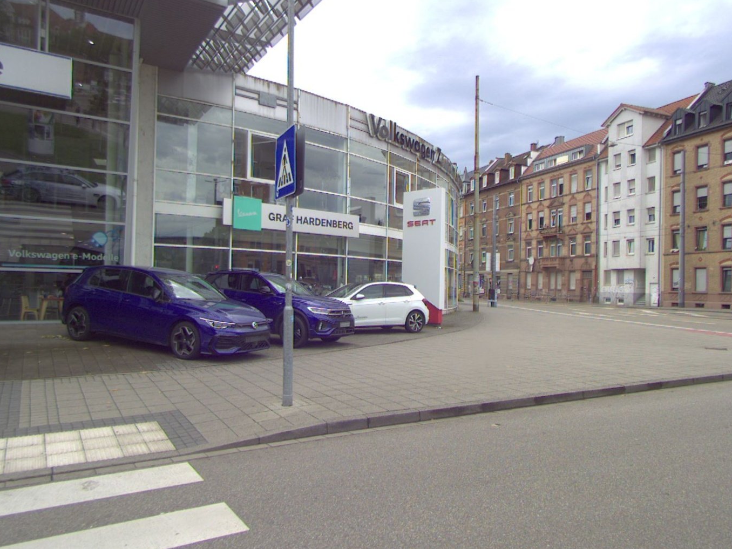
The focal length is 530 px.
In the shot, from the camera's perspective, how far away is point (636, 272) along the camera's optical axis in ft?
172

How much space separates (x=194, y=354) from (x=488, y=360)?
5.25 metres

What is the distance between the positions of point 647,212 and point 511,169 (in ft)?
71.4

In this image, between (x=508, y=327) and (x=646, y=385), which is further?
(x=508, y=327)

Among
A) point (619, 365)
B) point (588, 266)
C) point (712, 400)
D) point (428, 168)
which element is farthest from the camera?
point (588, 266)

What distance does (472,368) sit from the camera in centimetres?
896

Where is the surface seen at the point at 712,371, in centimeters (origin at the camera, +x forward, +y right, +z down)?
(995, 632, 170)

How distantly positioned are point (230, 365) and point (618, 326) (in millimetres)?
15678

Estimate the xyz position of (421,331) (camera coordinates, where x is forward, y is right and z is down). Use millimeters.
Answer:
(14666, 1498, 1515)

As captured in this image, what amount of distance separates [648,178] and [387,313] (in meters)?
45.2

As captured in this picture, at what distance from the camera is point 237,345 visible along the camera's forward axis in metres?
9.11

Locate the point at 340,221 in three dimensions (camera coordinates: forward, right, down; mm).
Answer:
(17763, -871, -1691)

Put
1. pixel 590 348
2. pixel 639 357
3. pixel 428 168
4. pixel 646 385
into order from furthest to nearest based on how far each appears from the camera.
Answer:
pixel 428 168
pixel 590 348
pixel 639 357
pixel 646 385

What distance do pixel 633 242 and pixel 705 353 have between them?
42.7 m

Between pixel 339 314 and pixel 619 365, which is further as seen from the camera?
pixel 339 314

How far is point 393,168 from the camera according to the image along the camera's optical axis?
68.1ft

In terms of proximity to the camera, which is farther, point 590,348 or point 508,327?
point 508,327

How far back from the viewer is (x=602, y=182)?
5570 cm

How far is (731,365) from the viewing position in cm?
1038

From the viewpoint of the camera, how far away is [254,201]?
15538mm

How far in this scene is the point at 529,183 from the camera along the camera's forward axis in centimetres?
6626

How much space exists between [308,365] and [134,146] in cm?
881

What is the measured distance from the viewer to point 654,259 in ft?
163
